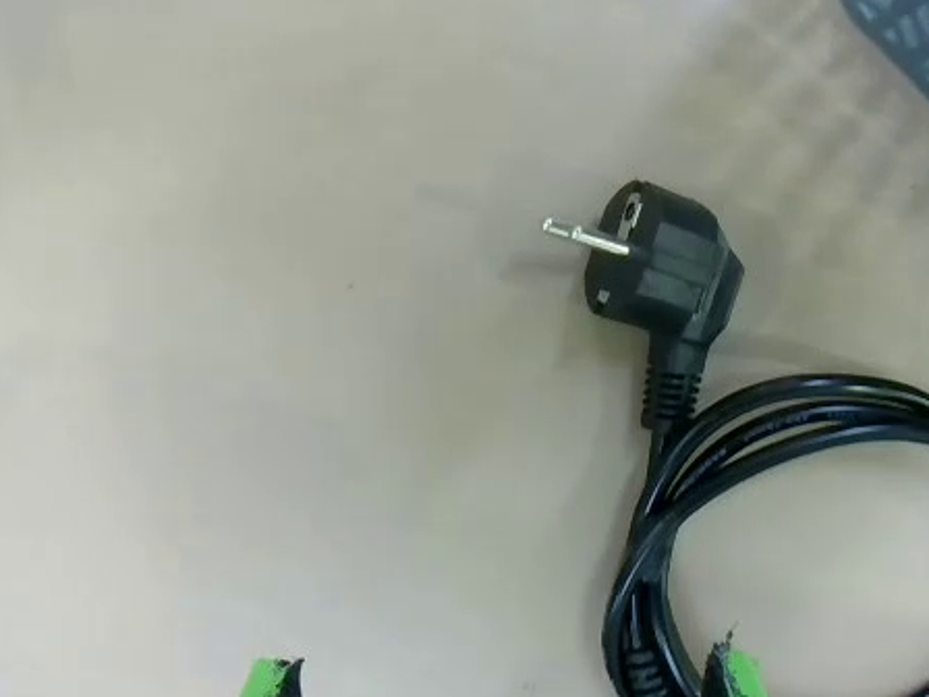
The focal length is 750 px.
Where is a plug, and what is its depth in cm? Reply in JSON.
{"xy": [664, 270], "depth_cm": 18.1}
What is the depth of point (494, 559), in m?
0.229
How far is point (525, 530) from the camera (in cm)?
22.7
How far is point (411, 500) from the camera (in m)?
0.224
